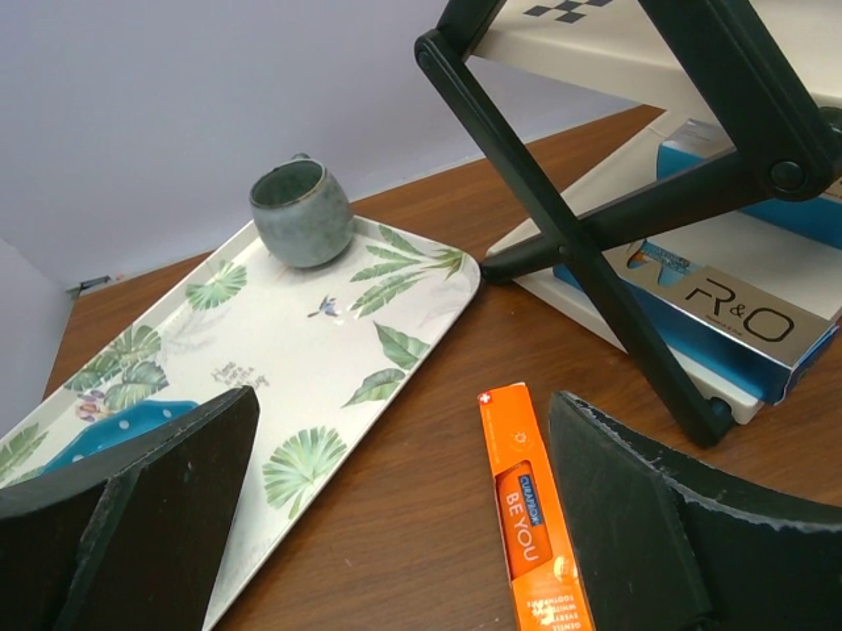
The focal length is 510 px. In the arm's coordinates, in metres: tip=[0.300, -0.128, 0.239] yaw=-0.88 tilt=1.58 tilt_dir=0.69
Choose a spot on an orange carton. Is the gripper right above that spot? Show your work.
Orange carton: pixel (547, 592)
Going straight down, the gripper lands at: (500, 601)
Error right in the picture ≈ 0.030 m
Error up in the picture ≈ -0.004 m
Picture right, in the arm's axes = (cos(yaw), sin(yaw)) = (cos(-0.88), sin(-0.88)) = (0.637, -0.771)
Picture up, in the arm's axes = (-sin(yaw), cos(yaw)) = (0.771, 0.637)
Move = error right * picture right + error up * picture up = 0.030 * (0.637, -0.771) + (-0.004) * (0.771, 0.637) = (0.016, -0.026) m
Target = tip + move = (0.300, -0.128) + (0.016, -0.026) = (0.316, -0.154) m
Length of the move = sqrt(0.016^2 + (-0.026)^2) = 0.031 m
Lined up (within 0.02 m)? 0.031 >= 0.02, so no
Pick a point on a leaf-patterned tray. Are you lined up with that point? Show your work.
Leaf-patterned tray: pixel (329, 341)
Going straight down, the gripper lands at: (500, 601)
Error right in the picture ≈ -0.132 m
Error up in the picture ≈ 0.221 m
Picture right, in the arm's axes = (cos(yaw), sin(yaw)) = (cos(-0.88), sin(-0.88)) = (0.637, -0.771)
Picture up, in the arm's axes = (-sin(yaw), cos(yaw)) = (0.771, 0.637)
Move = error right * picture right + error up * picture up = -0.132 * (0.637, -0.771) + 0.221 * (0.771, 0.637) = (0.086, 0.243) m
Target = tip + move = (0.300, -0.128) + (0.086, 0.243) = (0.386, 0.115) m
Length of the move = sqrt(0.086^2 + 0.243^2) = 0.258 m
Lined up (within 0.02 m)? 0.258 >= 0.02, so no
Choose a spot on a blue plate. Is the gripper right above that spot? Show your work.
Blue plate: pixel (138, 420)
Going straight down, the gripper lands at: (500, 601)
Error right in the picture ≈ -0.290 m
Error up in the picture ≈ 0.150 m
Picture right, in the arm's axes = (cos(yaw), sin(yaw)) = (cos(-0.88), sin(-0.88)) = (0.637, -0.771)
Picture up, in the arm's axes = (-sin(yaw), cos(yaw)) = (0.771, 0.637)
Move = error right * picture right + error up * picture up = -0.290 * (0.637, -0.771) + 0.150 * (0.771, 0.637) = (-0.069, 0.319) m
Target = tip + move = (0.300, -0.128) + (-0.069, 0.319) = (0.231, 0.191) m
Length of the move = sqrt((-0.069)^2 + 0.319^2) = 0.326 m
Lined up (within 0.02 m)? 0.326 >= 0.02, so no
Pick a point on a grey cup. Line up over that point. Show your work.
Grey cup: pixel (303, 210)
Going straight down, the gripper lands at: (500, 601)
Error right in the picture ≈ -0.140 m
Error up in the picture ≈ 0.314 m
Picture right, in the arm's axes = (cos(yaw), sin(yaw)) = (cos(-0.88), sin(-0.88)) = (0.637, -0.771)
Picture up, in the arm's axes = (-sin(yaw), cos(yaw)) = (0.771, 0.637)
Move = error right * picture right + error up * picture up = -0.140 * (0.637, -0.771) + 0.314 * (0.771, 0.637) = (0.153, 0.308) m
Target = tip + move = (0.300, -0.128) + (0.153, 0.308) = (0.453, 0.180) m
Length of the move = sqrt(0.153^2 + 0.308^2) = 0.344 m
Already lined up (within 0.02 m)? 0.344 >= 0.02, so no
